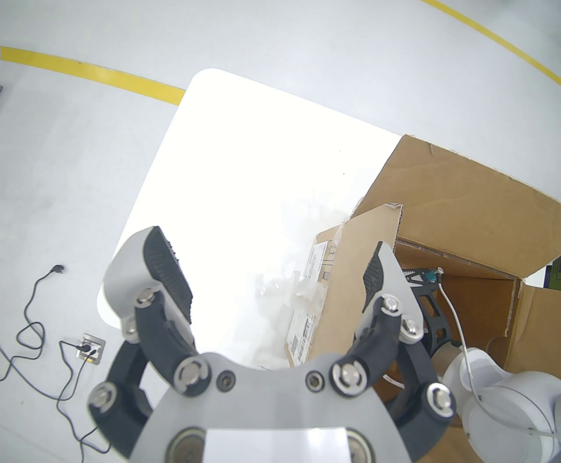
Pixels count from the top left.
1. From where this photo was taken, how far away is the point at [60, 109]? Roughly is fine. Tell me briefly.
Estimated at 18in.
2. From where this photo was taken, how far away is the table located at [228, 166]? Roughly is fine. Tell me briefly.
Estimated at 18in.
3. From where this photo was taken, how far away is the point at [96, 22]? Roughly is fine. Tell me briefly.
Estimated at 20in.
4. From where this photo was taken, how far away is the point at [140, 66]? Roughly is fine. Tell me briefly.
Estimated at 19in.
